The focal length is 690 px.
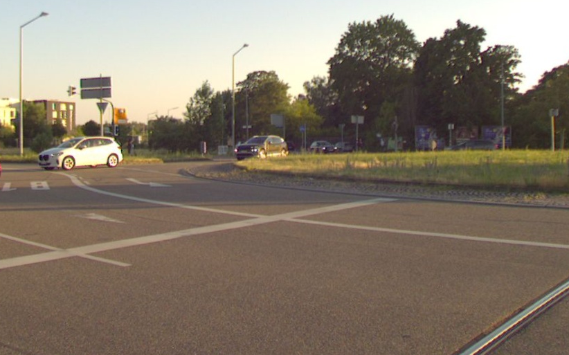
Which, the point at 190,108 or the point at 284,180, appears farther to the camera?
the point at 190,108

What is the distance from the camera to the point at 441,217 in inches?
440

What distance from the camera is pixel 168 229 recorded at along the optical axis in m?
10.1

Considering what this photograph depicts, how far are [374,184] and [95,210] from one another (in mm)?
7234

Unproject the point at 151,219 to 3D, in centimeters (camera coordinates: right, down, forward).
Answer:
(-223, 68, 1141)

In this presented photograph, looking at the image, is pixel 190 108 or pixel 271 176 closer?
pixel 271 176

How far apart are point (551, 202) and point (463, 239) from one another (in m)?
4.91

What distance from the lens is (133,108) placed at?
211 feet

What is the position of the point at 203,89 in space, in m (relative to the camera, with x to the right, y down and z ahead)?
(-8.72, -9.08, 72.44)

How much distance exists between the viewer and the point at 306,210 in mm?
12525

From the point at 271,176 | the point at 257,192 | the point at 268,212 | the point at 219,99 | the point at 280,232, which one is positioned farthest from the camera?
the point at 219,99

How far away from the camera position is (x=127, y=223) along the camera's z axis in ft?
35.1

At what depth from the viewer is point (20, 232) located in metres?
9.80

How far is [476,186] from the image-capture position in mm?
16158

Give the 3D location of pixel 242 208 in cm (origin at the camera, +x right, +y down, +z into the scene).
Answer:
(-82, 56, 1306)

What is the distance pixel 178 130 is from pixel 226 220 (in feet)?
202

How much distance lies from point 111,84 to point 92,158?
22.7 ft

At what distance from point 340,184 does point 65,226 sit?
879 cm

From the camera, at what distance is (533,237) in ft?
29.4

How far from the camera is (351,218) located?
447 inches

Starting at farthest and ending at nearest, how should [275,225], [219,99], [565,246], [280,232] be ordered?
[219,99], [275,225], [280,232], [565,246]

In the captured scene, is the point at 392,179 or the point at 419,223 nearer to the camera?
the point at 419,223

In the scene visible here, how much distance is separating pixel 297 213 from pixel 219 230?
2440 millimetres
